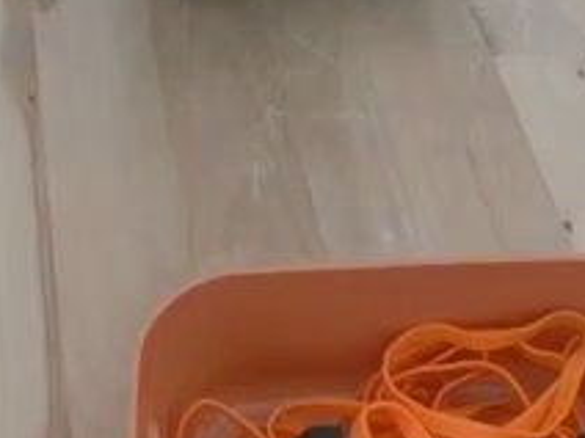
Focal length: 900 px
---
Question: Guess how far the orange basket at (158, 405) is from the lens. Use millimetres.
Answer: Close to 241 mm.

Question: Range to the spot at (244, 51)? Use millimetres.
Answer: Its depth is about 382 mm.

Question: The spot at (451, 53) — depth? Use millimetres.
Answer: Maybe 388 mm.

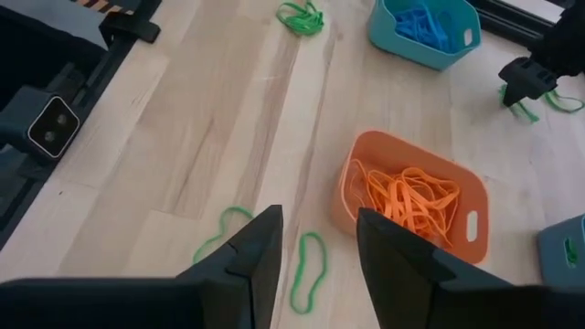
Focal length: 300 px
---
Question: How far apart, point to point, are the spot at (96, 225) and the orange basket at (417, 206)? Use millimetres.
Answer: Just about 300 mm.

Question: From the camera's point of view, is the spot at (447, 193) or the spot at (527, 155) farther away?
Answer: I think the spot at (527, 155).

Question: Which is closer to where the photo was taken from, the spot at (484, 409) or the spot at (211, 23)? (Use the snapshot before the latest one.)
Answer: It's the spot at (484, 409).

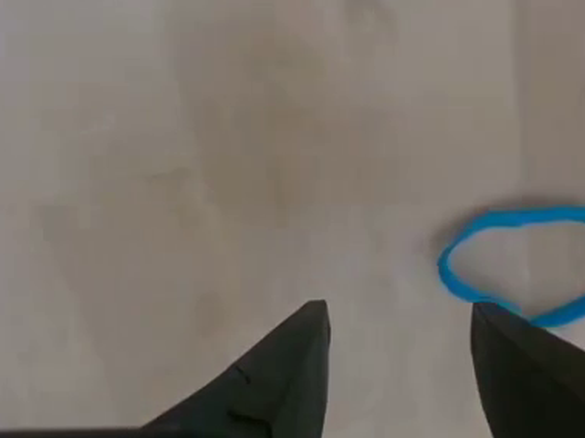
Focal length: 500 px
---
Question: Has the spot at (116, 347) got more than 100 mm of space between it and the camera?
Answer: yes

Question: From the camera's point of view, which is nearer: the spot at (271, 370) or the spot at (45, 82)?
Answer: The nearer one is the spot at (271, 370).

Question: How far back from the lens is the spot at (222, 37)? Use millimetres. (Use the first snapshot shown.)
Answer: The depth is 385 mm.

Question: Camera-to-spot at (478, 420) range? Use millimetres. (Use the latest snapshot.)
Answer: 175 mm, roughly.

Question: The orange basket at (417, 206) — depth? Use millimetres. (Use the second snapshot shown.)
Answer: Depth: 302 mm.

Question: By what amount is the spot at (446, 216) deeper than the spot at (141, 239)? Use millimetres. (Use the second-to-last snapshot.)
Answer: Just about 63 mm.

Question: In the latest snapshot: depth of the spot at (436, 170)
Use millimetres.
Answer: Close to 145 mm.

